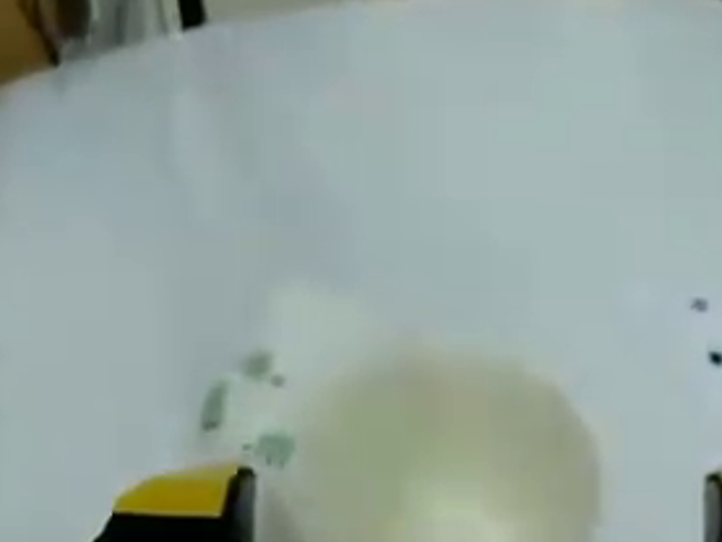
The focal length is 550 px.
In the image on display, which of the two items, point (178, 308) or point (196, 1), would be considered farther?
point (196, 1)

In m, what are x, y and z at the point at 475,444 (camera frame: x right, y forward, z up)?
(0.027, 0.132, -0.044)

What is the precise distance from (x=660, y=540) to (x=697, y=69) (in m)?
0.491

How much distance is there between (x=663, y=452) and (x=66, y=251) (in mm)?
332

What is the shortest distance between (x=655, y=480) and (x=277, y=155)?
0.948 feet

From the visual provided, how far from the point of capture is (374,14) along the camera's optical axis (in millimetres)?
537

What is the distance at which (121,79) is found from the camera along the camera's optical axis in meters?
0.454

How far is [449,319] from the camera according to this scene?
0.259 metres

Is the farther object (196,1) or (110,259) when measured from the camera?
(196,1)

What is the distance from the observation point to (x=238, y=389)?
0.171 meters

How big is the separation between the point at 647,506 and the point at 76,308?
28.6 centimetres

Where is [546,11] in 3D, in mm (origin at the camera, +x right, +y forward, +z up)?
(201, 553, 296)

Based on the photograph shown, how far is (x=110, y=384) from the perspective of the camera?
23.8 centimetres

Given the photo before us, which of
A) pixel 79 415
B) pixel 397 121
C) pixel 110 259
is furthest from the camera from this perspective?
pixel 397 121

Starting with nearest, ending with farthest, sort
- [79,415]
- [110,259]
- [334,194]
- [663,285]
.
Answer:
[79,415] → [663,285] → [110,259] → [334,194]

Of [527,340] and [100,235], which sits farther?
[100,235]

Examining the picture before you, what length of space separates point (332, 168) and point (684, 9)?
61.3 cm

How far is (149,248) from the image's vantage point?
299 millimetres

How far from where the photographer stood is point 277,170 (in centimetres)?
34.4

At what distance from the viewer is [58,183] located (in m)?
0.347

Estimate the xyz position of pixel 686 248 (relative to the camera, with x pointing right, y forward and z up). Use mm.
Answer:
(190, 285, 11)

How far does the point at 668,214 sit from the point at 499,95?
170 millimetres

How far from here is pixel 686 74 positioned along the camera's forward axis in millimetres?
457
